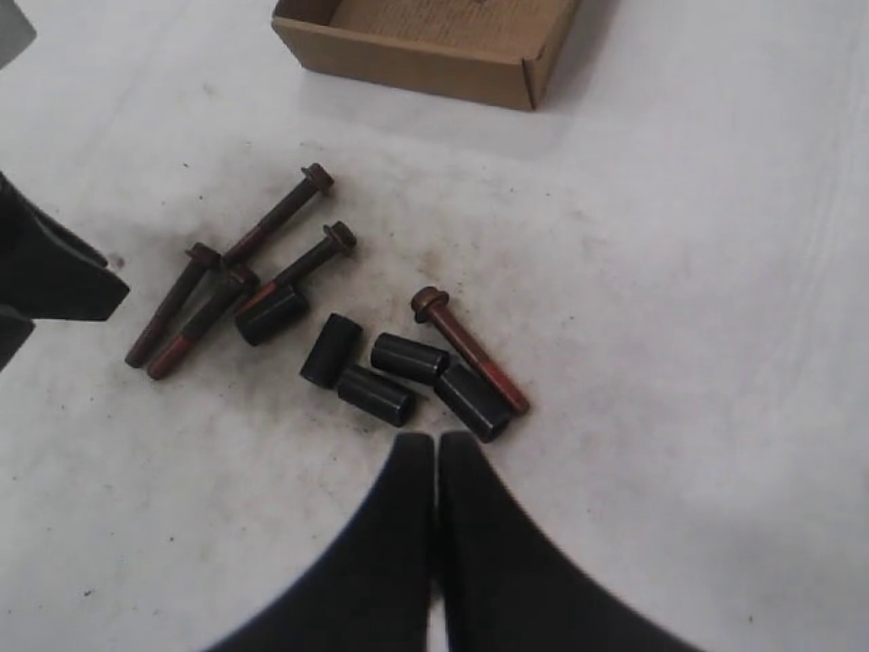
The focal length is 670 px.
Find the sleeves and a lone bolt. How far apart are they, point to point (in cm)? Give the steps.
Sleeves: at (374, 374), depth ~ 31.3 cm
Lone bolt: at (469, 345), depth ~ 30.6 cm
Offset in the image plane ~ 4.6 cm
Depth offset = 31.3 - 30.6 = 0.7 cm
Straight-line distance = sqrt(offset in the image plane**2 + depth offset**2) = sqrt(4.6**2 + 0.7**2) = 4.7 cm
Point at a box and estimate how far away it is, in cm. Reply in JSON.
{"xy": [408, 61], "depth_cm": 35.5}
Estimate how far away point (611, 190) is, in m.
0.328
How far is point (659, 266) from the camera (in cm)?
30.8
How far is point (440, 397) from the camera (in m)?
0.301
